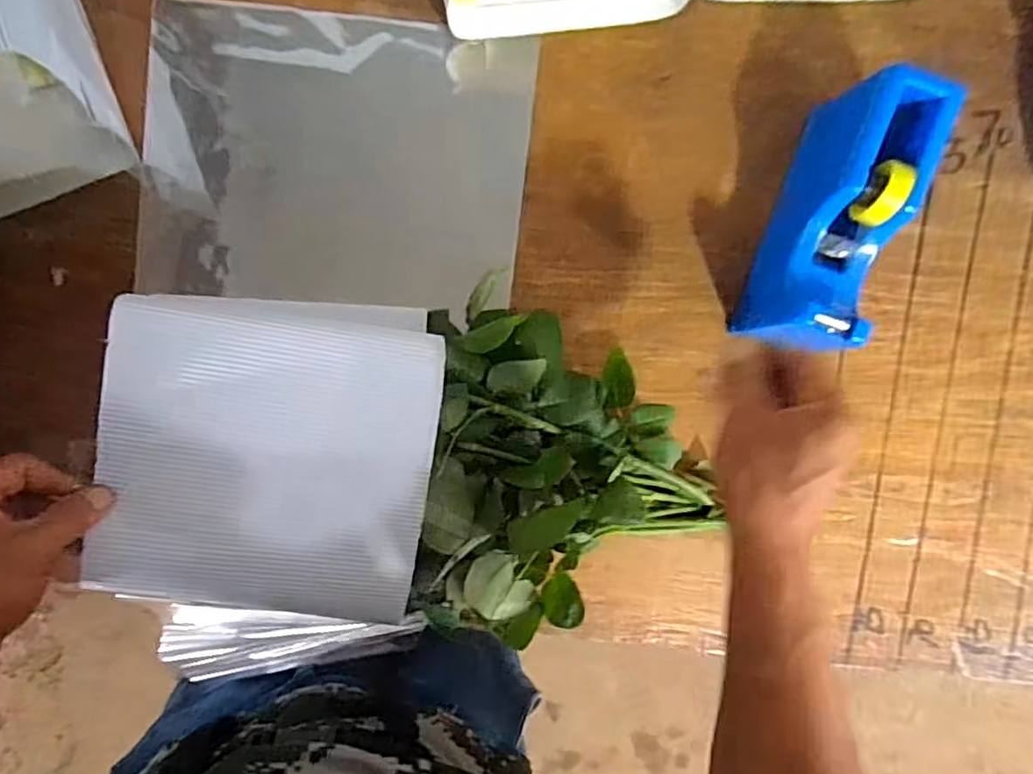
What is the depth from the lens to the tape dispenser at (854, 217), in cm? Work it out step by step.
Edge pixels: (906, 65), (790, 349)
Real size across the view ≈ 24.2 cm
Size in pixels = sqrt((906 - 790)^2 + (349 - 65)^2) = 307 px
Focal length ≈ 650 px
Distance = focal length * real size / size in pixels = 650 * 24.2 / 307 = 51.2 cm
